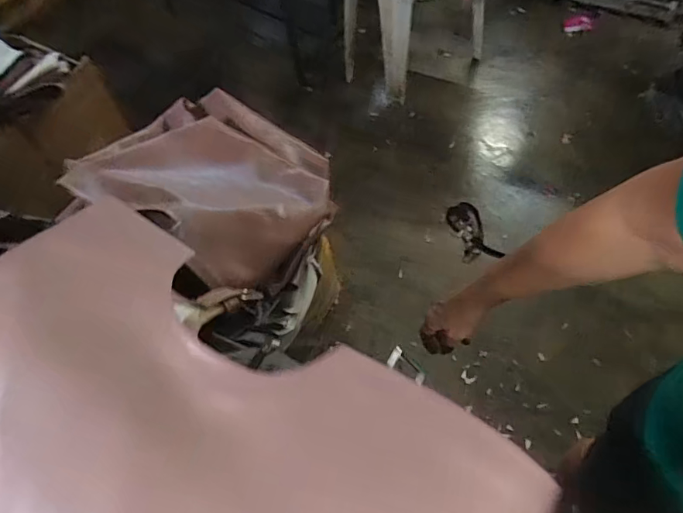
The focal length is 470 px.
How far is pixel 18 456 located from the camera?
0.237 m

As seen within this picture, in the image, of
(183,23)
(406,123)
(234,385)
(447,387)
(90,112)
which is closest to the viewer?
(234,385)

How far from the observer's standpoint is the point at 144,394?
248 millimetres

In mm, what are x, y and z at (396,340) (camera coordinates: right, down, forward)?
(145, 218, 1216)

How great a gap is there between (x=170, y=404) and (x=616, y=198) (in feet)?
1.168

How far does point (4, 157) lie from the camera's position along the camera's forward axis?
1.182m

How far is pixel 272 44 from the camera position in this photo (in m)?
1.857

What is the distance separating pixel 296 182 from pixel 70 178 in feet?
1.176

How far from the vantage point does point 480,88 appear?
1644 millimetres

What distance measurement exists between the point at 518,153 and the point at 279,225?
3.283ft

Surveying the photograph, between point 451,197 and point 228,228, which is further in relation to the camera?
point 451,197

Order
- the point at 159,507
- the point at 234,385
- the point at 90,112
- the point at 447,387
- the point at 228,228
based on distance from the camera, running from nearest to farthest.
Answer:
the point at 159,507, the point at 234,385, the point at 228,228, the point at 447,387, the point at 90,112

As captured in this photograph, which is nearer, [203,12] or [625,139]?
[625,139]

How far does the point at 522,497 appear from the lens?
0.184 metres

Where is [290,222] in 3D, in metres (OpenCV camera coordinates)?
(-0.081, -0.057, 0.770)

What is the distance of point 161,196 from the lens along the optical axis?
76.7 centimetres

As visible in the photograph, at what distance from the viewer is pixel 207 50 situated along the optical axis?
77.80 inches

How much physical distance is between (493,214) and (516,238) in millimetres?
110

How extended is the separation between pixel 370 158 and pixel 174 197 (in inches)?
34.04

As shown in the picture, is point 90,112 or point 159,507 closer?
point 159,507

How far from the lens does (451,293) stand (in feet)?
4.134

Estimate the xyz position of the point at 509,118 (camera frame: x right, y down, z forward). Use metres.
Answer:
(0.577, -0.473, 1.548)

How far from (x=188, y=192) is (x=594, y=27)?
5.807ft
